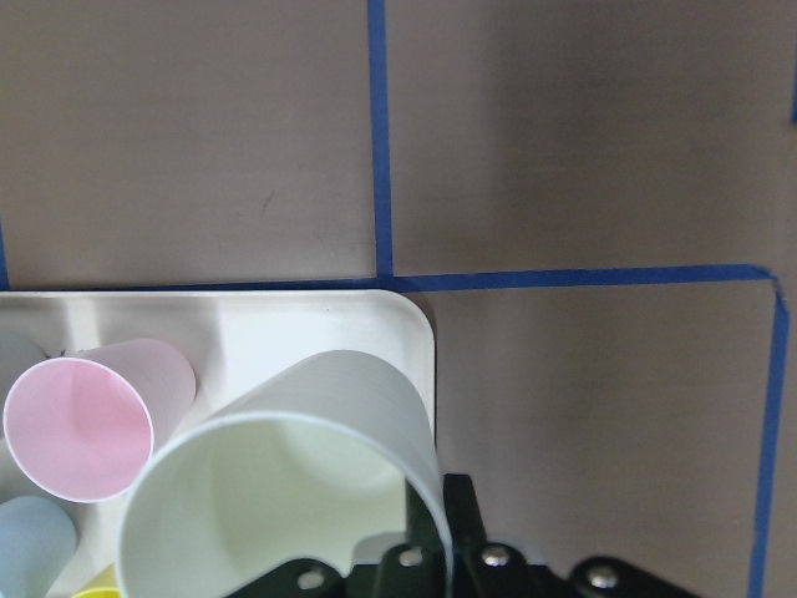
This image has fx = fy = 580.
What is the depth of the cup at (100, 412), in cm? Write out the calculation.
Real size: about 7.5 cm
Edge pixels: (86, 351), (120, 491)
Apparent size = sqrt((120 - 86)^2 + (491 - 351)^2) = 144 px
Depth = focal length * real size / apparent size = 580 * 7.5 / 144 = 30.2 cm
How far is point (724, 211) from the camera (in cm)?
33.9
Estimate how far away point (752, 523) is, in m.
0.37
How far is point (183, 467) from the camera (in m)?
0.17
